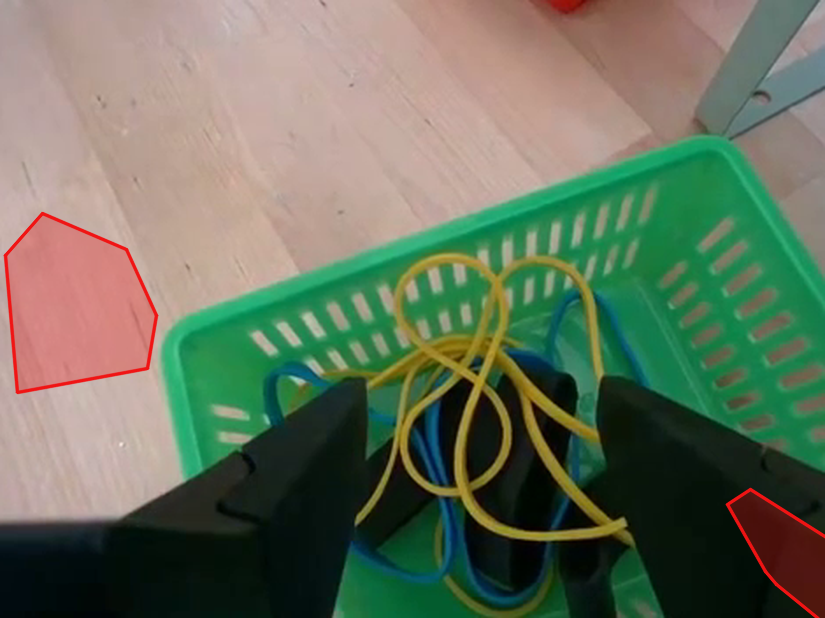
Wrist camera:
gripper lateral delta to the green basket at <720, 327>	7.2 centimetres right
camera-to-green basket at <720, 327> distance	16.6 centimetres
